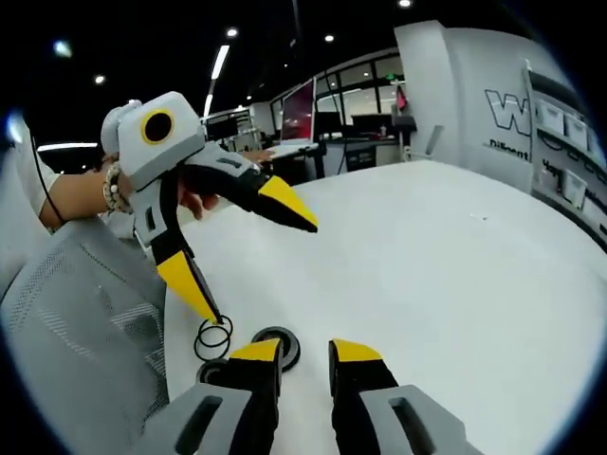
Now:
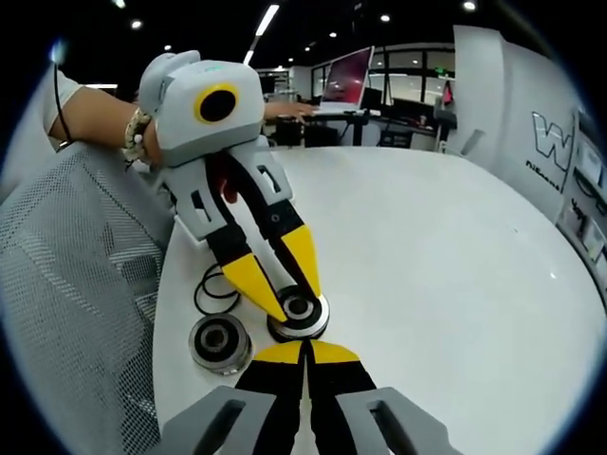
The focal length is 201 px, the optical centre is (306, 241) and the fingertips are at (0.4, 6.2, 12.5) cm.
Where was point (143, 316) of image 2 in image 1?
[155, 371]
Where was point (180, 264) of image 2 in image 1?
[177, 321]
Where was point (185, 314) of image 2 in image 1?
[189, 362]
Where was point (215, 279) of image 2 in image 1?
[208, 331]
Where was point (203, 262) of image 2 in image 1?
[196, 318]
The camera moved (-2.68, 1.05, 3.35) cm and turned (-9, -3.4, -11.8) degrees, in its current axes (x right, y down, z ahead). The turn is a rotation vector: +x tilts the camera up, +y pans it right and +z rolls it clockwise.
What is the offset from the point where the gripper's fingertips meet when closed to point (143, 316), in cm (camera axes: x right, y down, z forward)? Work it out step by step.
In image 1: (155, 371)
Lens distortion: too large to triangulate
Depth ≈ 14.2 cm
Right of the camera ≈ -16.3 cm
Down from the camera ≈ 7.5 cm
From the fingertips = (right, down, depth) − fingertips = (-16.3, 7.5, 14.2) − (0.4, 6.2, 12.5) = (-16.7, 1.3, 1.7) cm
If I closed now, would that point be between the fingertips? no
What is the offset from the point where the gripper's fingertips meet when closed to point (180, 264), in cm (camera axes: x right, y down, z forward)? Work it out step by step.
In image 1: (177, 321)
Lens distortion: too large to triangulate
Depth ≈ 17.9 cm
Right of the camera ≈ -13.1 cm
Down from the camera ≈ 2.5 cm
From the fingertips = (right, down, depth) − fingertips = (-13.1, 2.5, 17.9) − (0.4, 6.2, 12.5) = (-13.5, -3.7, 5.4) cm
If I closed now, would that point be between the fingertips? no
